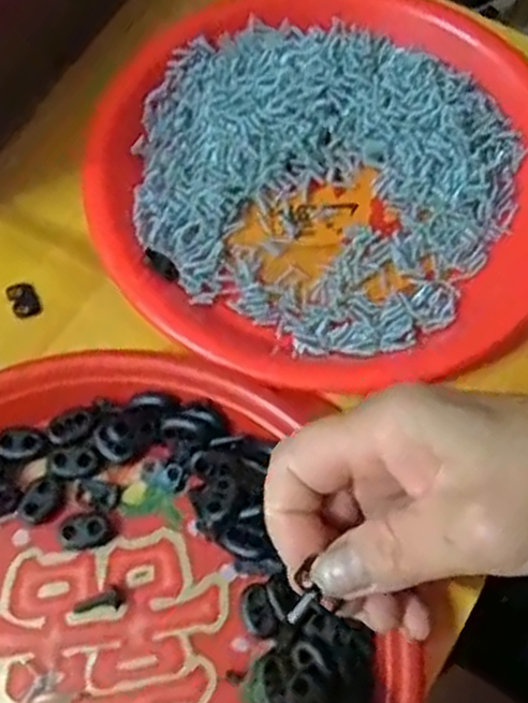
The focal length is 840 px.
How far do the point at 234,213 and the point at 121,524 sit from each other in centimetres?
15.6

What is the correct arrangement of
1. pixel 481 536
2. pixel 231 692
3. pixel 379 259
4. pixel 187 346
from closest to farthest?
pixel 481 536 → pixel 231 692 → pixel 187 346 → pixel 379 259

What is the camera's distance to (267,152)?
0.412 m

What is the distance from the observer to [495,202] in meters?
0.408

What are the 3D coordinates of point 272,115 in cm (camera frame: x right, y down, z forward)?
(0.4, -11.5, 41.3)

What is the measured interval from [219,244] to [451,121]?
0.422ft

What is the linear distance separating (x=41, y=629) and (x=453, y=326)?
217 millimetres

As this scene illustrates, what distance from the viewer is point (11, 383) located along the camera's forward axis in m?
0.350

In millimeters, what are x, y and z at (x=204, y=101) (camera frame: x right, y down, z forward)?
(-29, -124, 425)

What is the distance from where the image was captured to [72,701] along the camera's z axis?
32.2 cm

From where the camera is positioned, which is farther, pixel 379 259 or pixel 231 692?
pixel 379 259

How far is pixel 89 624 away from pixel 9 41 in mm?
262

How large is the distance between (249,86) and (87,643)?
10.54 inches

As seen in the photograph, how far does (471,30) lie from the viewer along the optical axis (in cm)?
43.7

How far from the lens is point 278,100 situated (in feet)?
1.357

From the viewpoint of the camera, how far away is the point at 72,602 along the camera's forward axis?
338mm

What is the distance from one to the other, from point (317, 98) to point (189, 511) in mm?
208

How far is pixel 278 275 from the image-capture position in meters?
0.398

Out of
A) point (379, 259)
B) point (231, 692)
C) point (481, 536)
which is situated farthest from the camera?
point (379, 259)

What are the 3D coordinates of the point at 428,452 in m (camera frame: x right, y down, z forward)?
(0.048, 0.030, 0.245)

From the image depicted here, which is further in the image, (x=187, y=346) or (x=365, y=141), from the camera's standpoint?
(x=365, y=141)

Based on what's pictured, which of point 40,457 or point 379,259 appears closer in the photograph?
point 40,457

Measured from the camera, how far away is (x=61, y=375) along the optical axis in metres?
0.354
